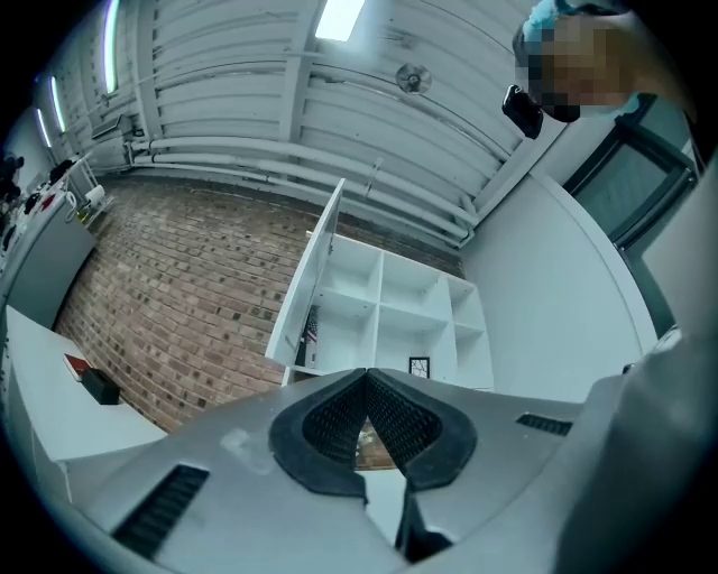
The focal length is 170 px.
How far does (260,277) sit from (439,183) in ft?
5.77

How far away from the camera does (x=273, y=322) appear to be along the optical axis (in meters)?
0.81

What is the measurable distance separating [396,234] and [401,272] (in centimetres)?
67.6

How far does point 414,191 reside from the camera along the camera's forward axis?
1172 millimetres

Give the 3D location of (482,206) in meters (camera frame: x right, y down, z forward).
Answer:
(1.203, -0.780, 1.366)

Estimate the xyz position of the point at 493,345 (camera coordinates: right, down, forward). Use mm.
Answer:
(1025, 466, 1076)

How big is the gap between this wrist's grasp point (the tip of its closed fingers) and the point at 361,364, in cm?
62.8

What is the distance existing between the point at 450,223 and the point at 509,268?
25.05 inches

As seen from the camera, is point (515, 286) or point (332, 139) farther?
point (332, 139)

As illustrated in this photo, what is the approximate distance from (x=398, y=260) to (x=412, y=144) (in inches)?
45.72

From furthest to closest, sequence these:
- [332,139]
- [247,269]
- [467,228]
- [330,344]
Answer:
[467,228] > [332,139] > [247,269] > [330,344]

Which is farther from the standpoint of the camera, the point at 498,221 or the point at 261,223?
the point at 498,221

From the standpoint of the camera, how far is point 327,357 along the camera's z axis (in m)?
0.75

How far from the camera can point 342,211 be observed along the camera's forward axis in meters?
1.47

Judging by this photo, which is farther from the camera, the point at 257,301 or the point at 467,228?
the point at 467,228

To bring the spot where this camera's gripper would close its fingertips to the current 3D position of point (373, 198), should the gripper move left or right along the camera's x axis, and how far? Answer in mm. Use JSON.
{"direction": "right", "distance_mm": 90}

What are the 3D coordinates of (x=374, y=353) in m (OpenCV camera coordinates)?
(0.050, 0.251, 0.598)

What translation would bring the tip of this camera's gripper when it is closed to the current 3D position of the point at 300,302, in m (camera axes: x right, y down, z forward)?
(-0.152, -0.014, 0.280)

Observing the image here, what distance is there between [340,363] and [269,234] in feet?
3.18

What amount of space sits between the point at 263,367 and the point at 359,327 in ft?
1.70

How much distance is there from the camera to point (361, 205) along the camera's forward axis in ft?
4.44

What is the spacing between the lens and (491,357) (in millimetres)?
1051

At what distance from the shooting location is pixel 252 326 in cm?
76.5

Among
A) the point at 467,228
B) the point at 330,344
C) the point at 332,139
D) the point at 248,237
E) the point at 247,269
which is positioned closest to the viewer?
the point at 330,344

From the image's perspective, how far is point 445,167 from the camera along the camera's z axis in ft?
4.29

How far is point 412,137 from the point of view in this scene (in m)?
1.15

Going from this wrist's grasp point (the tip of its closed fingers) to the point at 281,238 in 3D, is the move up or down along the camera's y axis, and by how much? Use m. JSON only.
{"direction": "up", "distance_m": 0.388}
